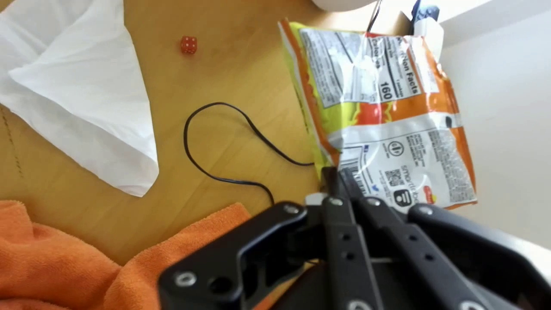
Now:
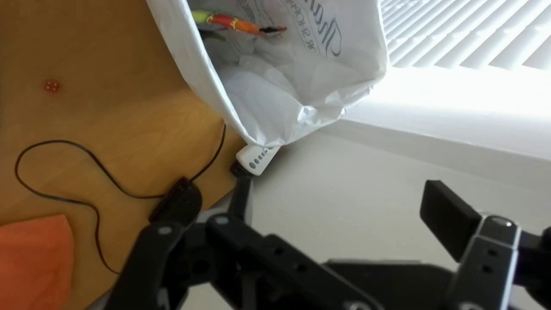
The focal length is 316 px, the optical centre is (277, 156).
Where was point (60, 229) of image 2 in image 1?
[241, 220]
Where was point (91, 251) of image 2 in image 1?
hidden
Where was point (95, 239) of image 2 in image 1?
hidden
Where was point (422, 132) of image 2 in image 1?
out of view
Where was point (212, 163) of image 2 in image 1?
hidden
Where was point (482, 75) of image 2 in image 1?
out of view
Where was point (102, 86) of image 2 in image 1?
[235, 36]
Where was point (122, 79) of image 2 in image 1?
[252, 23]
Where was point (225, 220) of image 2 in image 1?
on the gripper
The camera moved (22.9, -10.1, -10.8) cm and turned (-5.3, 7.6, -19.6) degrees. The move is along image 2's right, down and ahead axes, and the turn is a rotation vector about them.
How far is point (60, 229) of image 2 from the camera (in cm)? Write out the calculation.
Same point in image 1: (241, 220)
Lens distortion: small
Without the rotation = (241, 220) rotated by (5.3, -7.6, 19.6) degrees = (184, 169)
Disparity in x = 184 - 60 = 124 px
Pixels from centre = 184 - 277 = -93 px
Depth = (focal length * move right - pixels from centre * move ahead) / disparity = (316 * 22.9 - (-93) * (-10.8)) / 124 = (7236.4 - 1004.4) / 124 = 6232 / 124 = 50.3 cm
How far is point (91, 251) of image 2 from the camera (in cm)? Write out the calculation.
Same point in image 1: hidden, so can't triangulate
Depth ≈ 54.5 cm
